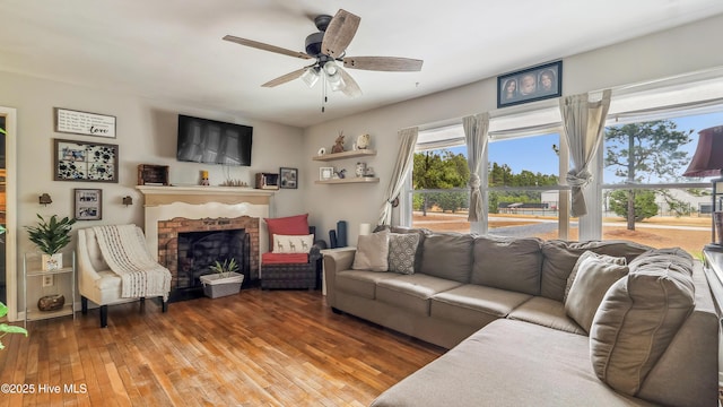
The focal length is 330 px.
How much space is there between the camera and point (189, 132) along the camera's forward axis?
14.3 feet

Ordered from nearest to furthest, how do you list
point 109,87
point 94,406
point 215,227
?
point 94,406
point 109,87
point 215,227

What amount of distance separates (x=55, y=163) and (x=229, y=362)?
302cm

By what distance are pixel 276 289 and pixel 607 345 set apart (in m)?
3.94

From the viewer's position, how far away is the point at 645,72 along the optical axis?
257cm

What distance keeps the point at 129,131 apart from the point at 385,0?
3616 millimetres

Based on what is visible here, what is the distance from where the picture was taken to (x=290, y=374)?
7.86 feet

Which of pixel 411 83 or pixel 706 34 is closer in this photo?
pixel 706 34

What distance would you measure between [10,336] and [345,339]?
9.89 ft

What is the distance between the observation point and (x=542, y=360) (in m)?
1.59

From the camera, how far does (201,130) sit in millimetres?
4449

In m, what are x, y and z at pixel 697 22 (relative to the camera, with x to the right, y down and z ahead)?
(2.36, -1.27, 2.35)

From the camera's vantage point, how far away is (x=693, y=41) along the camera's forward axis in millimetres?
2379

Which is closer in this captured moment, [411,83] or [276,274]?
[411,83]

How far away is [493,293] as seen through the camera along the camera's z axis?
2.74 meters

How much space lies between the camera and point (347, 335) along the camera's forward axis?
3090 mm

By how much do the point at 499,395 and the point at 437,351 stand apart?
1544mm

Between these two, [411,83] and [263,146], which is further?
[263,146]

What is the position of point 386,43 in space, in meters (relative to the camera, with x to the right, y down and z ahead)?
(0.20, -1.29, 2.70)

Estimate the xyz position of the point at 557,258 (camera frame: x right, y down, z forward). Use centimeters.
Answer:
(156, 44, 266)

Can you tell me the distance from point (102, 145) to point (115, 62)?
130 centimetres

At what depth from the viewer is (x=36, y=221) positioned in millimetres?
3527

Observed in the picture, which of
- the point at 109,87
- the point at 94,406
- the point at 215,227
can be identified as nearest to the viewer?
the point at 94,406
